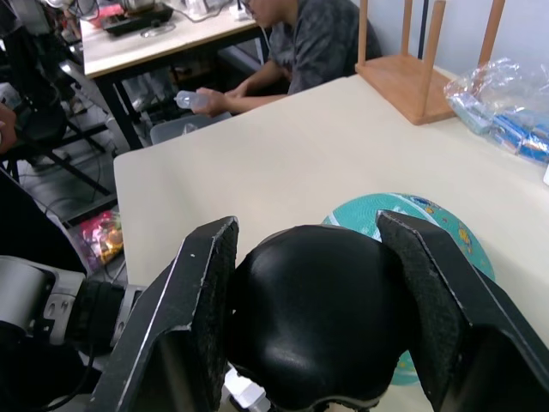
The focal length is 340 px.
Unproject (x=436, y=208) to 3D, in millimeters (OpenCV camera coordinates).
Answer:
(144, 4, 298)

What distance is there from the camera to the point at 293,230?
0.090m

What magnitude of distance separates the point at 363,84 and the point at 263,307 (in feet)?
2.871

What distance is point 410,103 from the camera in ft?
2.372

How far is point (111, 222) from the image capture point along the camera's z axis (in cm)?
155.1

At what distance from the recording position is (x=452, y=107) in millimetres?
672

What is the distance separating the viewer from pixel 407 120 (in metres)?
0.702

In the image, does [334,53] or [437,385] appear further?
[334,53]

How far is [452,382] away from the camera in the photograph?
62mm

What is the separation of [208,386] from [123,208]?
65.4 centimetres

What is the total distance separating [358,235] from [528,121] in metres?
0.651

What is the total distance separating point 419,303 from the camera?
73 millimetres

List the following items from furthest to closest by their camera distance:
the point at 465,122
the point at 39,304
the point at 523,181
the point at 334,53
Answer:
the point at 334,53, the point at 465,122, the point at 523,181, the point at 39,304

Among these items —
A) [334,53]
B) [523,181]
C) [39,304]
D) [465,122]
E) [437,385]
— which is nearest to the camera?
[437,385]

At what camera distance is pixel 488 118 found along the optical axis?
60.8cm

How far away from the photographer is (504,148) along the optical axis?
584 mm

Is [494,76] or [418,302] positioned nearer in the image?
[418,302]

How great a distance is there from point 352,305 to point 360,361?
0.036 ft

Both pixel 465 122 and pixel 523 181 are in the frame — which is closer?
pixel 523 181

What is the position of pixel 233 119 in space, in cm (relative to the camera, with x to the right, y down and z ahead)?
(-10.3, -20.9, 83.3)

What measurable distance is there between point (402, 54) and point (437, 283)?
0.996 meters

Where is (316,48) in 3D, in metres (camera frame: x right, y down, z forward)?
(0.139, -0.517, 1.108)

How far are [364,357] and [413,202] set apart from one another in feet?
0.844
